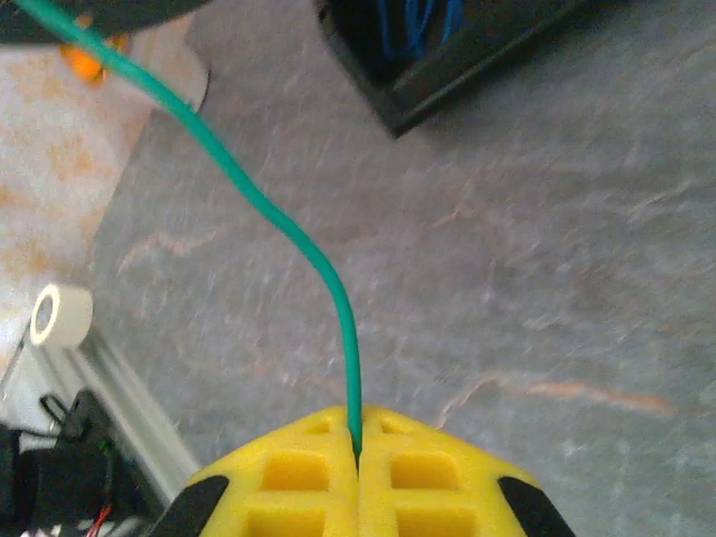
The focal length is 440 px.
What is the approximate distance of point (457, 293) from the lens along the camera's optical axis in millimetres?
239

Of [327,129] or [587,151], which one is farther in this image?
[327,129]

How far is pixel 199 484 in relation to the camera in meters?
0.062

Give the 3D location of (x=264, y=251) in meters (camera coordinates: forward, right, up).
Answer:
(0.340, -0.076, 0.011)

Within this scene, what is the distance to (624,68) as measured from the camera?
21.6 cm

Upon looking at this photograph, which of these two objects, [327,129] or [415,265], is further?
[327,129]

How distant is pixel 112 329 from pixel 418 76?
1.301ft

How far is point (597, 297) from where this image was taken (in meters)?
0.199

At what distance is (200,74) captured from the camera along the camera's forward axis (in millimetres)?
447

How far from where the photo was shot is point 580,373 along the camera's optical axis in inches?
7.70

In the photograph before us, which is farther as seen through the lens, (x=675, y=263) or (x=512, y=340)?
(x=512, y=340)

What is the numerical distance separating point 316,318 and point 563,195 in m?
0.167

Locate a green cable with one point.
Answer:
(318, 257)

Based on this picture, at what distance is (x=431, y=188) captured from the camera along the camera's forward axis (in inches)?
10.45

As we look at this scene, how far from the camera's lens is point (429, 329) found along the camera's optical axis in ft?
0.800

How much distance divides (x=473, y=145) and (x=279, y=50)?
0.236m

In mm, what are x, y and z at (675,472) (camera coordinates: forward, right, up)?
(169, 122, -81)

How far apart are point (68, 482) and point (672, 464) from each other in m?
0.387
